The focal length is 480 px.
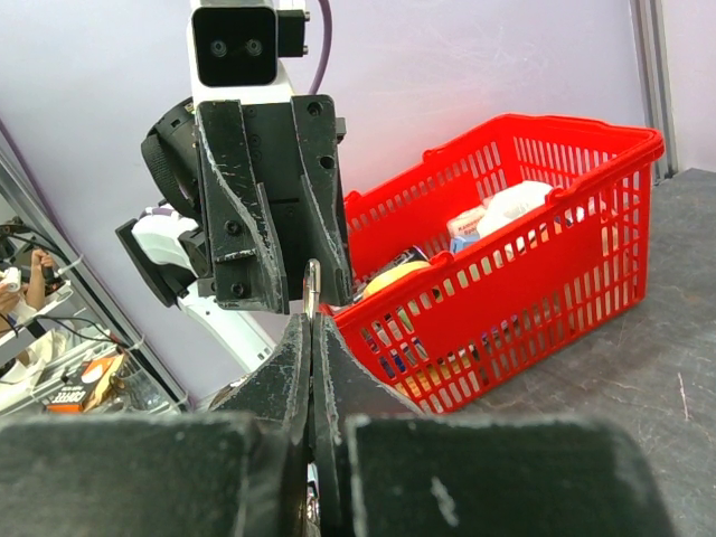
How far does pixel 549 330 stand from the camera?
645 mm

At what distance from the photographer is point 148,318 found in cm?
79.8

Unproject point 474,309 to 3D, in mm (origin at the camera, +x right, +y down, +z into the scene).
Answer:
(134, 47, 572)

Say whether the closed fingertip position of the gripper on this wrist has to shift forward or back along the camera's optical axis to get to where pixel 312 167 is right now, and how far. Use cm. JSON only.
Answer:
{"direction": "forward", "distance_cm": 7.1}

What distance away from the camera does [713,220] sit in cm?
77.4

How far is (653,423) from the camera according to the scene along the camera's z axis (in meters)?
0.55

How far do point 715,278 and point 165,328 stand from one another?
829mm

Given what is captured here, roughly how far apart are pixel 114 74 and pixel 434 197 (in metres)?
0.52

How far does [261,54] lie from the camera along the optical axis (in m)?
0.24

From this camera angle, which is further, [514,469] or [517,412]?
[517,412]

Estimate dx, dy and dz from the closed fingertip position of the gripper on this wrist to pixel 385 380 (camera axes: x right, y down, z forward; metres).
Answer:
(0.046, 0.116, 0.430)

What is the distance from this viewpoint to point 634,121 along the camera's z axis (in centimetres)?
92.0

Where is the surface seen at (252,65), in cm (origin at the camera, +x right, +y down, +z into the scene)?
(-5.5, -10.6, 24.7)

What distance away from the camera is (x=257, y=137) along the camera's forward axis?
0.24 m

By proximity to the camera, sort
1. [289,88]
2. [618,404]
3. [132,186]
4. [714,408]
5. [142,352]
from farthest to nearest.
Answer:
[142,352]
[132,186]
[618,404]
[714,408]
[289,88]

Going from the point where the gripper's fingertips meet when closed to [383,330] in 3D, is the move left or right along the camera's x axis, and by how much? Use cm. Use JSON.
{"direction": "right", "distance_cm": 4.3}

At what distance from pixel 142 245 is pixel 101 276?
273 mm

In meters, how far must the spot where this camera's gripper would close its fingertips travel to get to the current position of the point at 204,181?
0.12

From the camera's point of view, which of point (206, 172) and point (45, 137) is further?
point (45, 137)

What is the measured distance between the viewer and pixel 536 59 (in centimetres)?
82.1

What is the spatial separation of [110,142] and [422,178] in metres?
0.49

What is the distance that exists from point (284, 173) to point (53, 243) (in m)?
0.61

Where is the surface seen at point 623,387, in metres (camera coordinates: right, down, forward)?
(0.313, 0.141, 0.594)

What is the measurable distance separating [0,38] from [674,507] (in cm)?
93.6

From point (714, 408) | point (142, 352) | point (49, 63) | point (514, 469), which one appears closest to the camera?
point (514, 469)

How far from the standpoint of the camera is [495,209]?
759 mm

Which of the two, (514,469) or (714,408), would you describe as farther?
(714,408)
